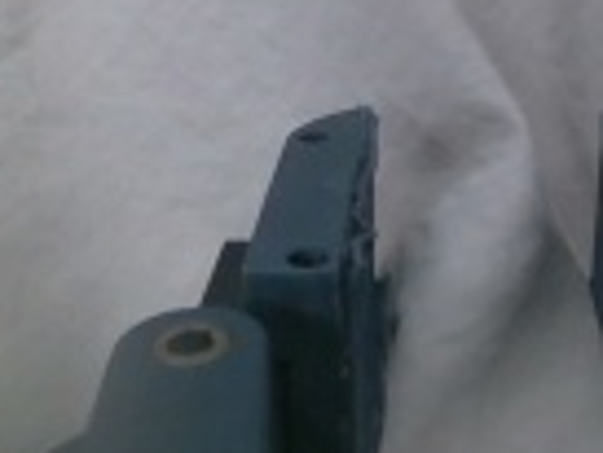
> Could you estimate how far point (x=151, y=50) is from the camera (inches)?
7 in.
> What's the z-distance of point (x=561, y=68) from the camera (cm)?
15 cm.
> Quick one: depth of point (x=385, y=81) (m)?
0.16 m.
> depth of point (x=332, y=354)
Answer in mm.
75 mm.
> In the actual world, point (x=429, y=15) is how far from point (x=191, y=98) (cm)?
4 cm.
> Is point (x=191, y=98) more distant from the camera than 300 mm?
No.
